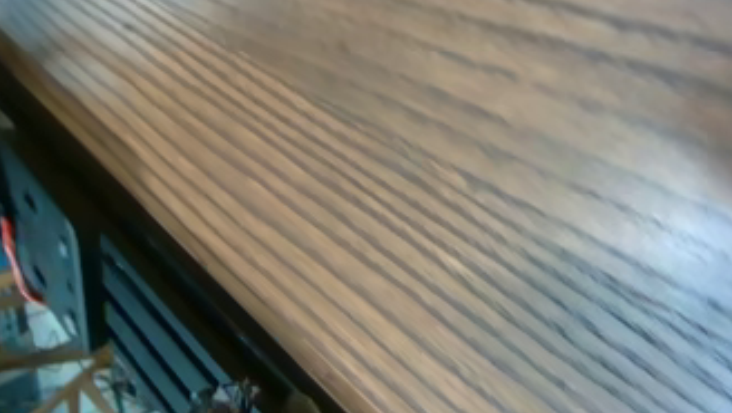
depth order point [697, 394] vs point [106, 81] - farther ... Point [106, 81]
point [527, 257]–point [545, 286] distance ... 0.6 cm
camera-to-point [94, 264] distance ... 25.8 cm
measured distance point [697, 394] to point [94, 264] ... 20.3 cm
